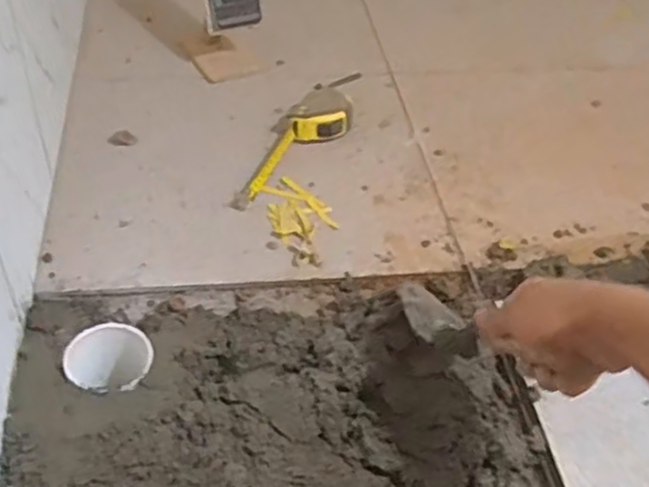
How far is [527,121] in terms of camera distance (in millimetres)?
1149

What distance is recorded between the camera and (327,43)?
1.27 m

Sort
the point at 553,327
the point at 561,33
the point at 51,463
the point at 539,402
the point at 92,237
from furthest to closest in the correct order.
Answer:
the point at 561,33 → the point at 92,237 → the point at 539,402 → the point at 51,463 → the point at 553,327

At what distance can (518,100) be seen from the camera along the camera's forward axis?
3.906 feet

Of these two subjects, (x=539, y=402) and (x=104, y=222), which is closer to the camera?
(x=539, y=402)

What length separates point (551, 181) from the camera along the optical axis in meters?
1.05

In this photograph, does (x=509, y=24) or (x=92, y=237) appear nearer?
(x=92, y=237)

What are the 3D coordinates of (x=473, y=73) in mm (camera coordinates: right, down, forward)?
(249, -286, 1242)

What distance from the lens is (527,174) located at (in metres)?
1.06

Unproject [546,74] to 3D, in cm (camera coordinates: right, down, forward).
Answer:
(37.2, -28.4, 125.3)

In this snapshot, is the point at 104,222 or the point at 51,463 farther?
the point at 104,222

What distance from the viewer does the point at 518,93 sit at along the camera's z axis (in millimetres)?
1206

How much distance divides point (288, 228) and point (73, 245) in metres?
0.26

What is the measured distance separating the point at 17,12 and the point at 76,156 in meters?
0.22

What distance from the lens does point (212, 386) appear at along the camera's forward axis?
2.366 ft

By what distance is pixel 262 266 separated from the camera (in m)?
0.86

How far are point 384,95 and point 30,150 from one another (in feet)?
1.86

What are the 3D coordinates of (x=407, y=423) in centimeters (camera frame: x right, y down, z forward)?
(8.1, 17.6, 71.6)

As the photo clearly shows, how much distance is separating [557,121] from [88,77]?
73.0 cm

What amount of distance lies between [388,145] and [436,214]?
0.534ft

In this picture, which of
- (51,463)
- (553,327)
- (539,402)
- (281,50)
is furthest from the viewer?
(281,50)

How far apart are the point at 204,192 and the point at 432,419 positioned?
0.43 metres

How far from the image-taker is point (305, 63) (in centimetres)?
121.3
